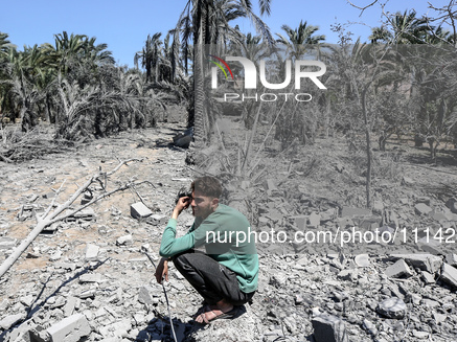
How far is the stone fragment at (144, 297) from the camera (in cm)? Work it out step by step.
Edge pixels: (145, 286), (145, 304)
Real span ≈ 19.1 cm
Span in the image = 304 − 286 = 18 px
Focal length ≈ 350 px
Depth = focal length × real span / span in the image = 350 × 19.1 / 18 = 371.4 cm
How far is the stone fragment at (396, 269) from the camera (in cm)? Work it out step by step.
Edge pixels: (383, 271), (411, 271)
Real span ≈ 31.8 cm
Span in the image = 411 − 383 = 28 px
Depth = focal length × real span / span in the image = 350 × 31.8 / 28 = 397.5 cm
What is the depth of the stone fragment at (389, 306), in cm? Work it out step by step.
Edge pixels: (375, 308), (407, 308)
Real span ≈ 30.4 cm
Span in the image = 407 − 375 = 32 px
Depth = focal length × real span / span in the image = 350 × 30.4 / 32 = 332.5 cm
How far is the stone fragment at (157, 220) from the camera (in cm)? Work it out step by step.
Edge pixels: (145, 219), (167, 221)
Real span ≈ 36.9 cm
Span in the image = √((167 − 145)² + (221 − 219)²) = 22 px
Depth = focal length × real span / span in the image = 350 × 36.9 / 22 = 587.0 cm
